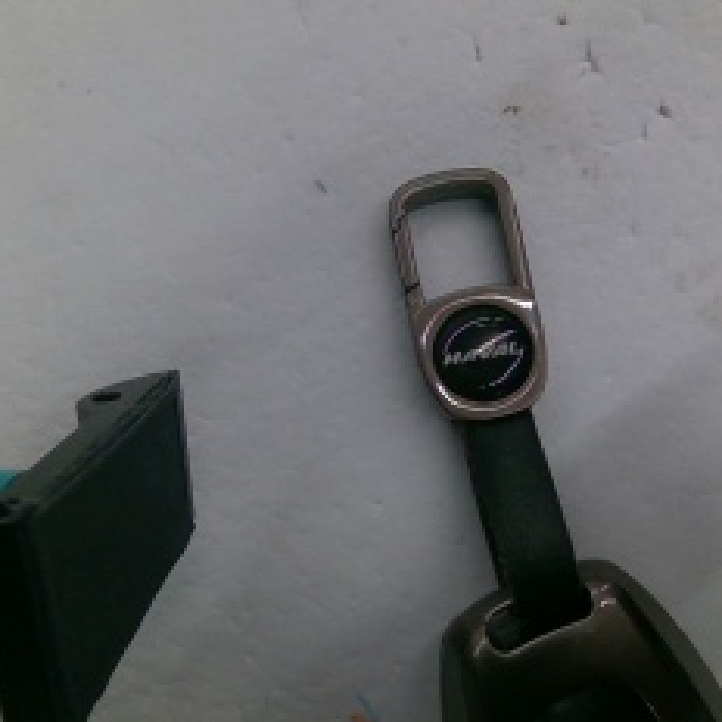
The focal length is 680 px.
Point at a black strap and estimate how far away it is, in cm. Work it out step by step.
Location: (527, 539)
Edges: (511, 416), (540, 629)
Apparent size = sqrt((540 - 511)**2 + (629 - 416)**2) = 215 px
True size ~ 3.1 cm
Depth = focal length * true size / apparent size = 680 * 3.1 / 215 = 9.8 cm
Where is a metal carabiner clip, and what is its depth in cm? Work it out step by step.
Location: (477, 334)
Edges: (410, 308), (531, 281)
Apparent size = sqrt((531 - 410)**2 + (308 - 281)**2) = 124 px
True size ~ 2.1 cm
Depth = focal length * true size / apparent size = 680 * 2.1 / 124 = 11.5 cm
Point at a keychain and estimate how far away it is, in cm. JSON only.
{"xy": [574, 670], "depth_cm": 9.2}
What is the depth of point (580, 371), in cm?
11.4
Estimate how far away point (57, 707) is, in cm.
6.3
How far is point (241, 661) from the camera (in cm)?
10.8
